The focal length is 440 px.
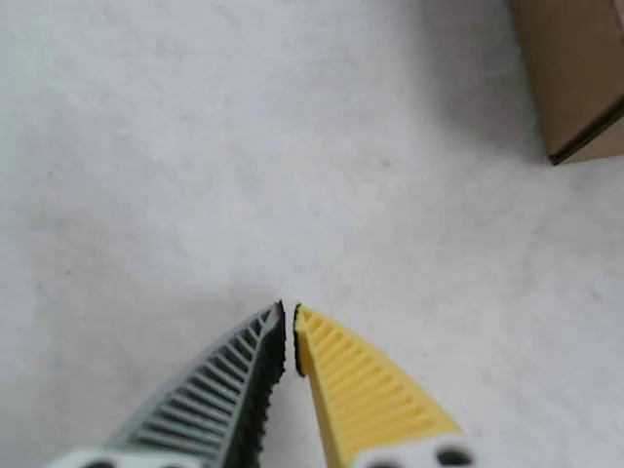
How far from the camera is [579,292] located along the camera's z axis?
0.167 metres

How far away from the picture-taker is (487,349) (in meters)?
0.168

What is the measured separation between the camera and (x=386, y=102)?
0.607ft

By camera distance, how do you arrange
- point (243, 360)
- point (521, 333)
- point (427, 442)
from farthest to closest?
point (521, 333) > point (243, 360) > point (427, 442)

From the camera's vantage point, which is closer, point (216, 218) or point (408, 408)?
point (408, 408)

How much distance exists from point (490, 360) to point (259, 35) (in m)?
0.166

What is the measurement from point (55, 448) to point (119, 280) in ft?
0.237

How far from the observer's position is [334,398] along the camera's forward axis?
0.307 feet

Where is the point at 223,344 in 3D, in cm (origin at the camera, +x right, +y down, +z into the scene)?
(-2.2, 2.7, 10.8)

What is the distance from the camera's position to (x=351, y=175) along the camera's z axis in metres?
0.182

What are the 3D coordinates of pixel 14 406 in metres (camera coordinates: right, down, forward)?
(-0.123, 0.070, 0.181)

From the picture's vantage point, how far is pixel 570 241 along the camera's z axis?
17.0cm

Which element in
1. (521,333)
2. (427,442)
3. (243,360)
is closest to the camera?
(427,442)

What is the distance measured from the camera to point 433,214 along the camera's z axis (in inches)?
6.96

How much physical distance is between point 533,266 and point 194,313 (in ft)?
0.445

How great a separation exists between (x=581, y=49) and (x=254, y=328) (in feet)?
0.425

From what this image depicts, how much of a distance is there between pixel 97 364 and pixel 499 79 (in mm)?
203

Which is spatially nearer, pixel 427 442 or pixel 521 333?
pixel 427 442

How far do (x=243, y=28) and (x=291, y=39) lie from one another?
23mm

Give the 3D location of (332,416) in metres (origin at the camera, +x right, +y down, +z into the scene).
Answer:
(0.004, 0.036, 0.088)

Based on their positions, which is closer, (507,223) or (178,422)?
(178,422)

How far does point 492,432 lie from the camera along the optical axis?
163mm

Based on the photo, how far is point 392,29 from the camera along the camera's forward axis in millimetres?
189
